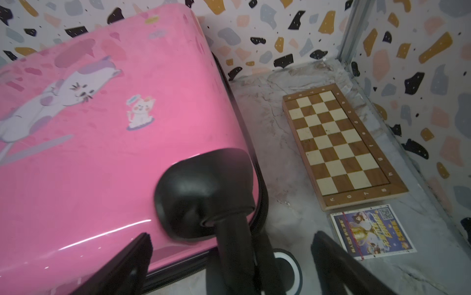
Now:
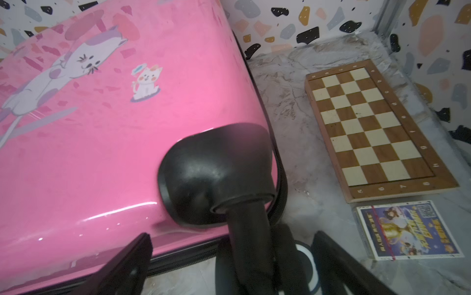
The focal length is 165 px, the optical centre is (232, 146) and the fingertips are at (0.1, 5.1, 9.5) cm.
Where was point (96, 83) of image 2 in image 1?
[91, 112]
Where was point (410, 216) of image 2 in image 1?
[373, 219]
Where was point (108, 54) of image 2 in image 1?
[102, 83]
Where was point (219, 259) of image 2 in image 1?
[209, 269]
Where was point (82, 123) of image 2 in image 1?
[79, 150]
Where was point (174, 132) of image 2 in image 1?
[167, 157]
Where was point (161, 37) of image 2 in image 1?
[153, 70]
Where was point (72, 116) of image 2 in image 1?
[68, 144]
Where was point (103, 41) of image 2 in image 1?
[96, 71]
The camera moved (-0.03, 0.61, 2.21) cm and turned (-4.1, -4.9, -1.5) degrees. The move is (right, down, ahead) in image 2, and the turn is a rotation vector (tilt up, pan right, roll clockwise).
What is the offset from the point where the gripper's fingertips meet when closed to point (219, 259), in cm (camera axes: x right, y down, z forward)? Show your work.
Same point in image 1: (209, 269)
Lens distortion: small, but non-square pixels can throw off triangulation
Depth ≈ 10.8 cm
Right of the camera ≈ -0.9 cm
Down from the camera ≈ 6.9 cm
Offset = (right, down, depth) − fingertips = (-0.9, 6.9, 10.8) − (0.1, 5.1, 9.5) = (-1.0, 1.8, 1.3) cm
Between the fingers? no
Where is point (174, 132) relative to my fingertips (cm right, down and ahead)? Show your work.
Same point in image 1: (167, 157)
Lens distortion: small, but non-square pixels can throw off triangulation
Depth ≈ 12.2 cm
Right of the camera = (x − centre x) × depth / focal length = (174 − 232) × 12.2 / 165 = -4.3 cm
Down from the camera = (y − centre y) × depth / focal length = (132 − 146) × 12.2 / 165 = -1.0 cm
Offset = (right, down, depth) − fingertips = (-4.3, -1.0, 12.2) − (0.1, 5.1, 9.5) = (-4.4, -6.1, 2.7) cm
Between the fingers? no
